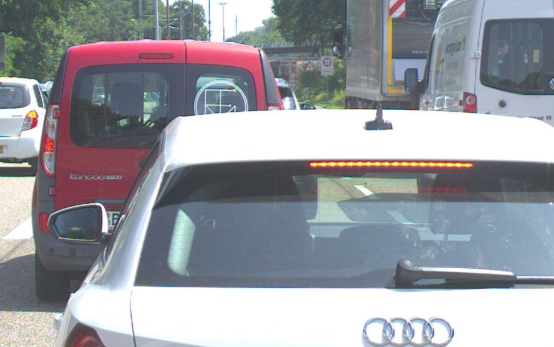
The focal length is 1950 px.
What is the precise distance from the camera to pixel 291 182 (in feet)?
15.2

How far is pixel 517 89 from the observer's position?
20837 millimetres

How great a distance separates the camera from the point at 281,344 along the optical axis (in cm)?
431

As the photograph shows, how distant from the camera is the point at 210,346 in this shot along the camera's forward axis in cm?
432
